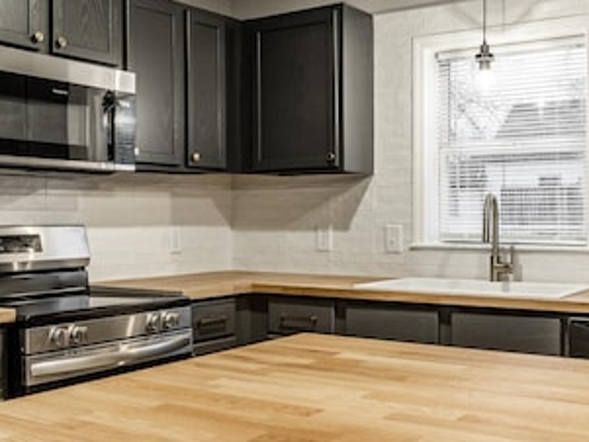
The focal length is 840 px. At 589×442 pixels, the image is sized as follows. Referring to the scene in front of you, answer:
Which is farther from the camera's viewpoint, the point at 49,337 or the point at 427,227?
the point at 427,227

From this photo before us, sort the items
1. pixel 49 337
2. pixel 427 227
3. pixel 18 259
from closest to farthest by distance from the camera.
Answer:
pixel 49 337, pixel 18 259, pixel 427 227

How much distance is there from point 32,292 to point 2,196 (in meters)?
0.42

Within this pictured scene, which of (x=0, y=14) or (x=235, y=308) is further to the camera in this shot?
(x=235, y=308)

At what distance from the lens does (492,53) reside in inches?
150

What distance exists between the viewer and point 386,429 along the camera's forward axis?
1.25m

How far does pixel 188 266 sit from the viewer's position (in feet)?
14.5

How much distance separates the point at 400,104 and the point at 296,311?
121 centimetres

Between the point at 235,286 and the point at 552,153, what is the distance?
5.04ft

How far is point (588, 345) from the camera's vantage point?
2.93 metres

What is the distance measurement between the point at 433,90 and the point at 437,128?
0.18 metres

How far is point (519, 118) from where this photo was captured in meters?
3.85

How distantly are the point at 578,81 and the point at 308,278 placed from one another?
5.05ft

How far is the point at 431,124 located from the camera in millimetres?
4085

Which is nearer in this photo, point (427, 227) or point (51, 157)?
point (51, 157)

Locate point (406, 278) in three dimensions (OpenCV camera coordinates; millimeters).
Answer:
(539, 278, 4059)

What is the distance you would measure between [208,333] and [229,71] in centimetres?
137

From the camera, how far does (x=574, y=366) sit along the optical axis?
177 centimetres

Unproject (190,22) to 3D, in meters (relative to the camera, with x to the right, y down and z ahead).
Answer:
(-0.49, -0.94, 3.94)

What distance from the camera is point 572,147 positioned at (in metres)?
3.69

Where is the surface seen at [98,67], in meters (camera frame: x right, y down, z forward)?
(-0.80, -0.63, 3.42)

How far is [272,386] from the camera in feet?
5.06

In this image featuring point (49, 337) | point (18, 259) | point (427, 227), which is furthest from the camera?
point (427, 227)
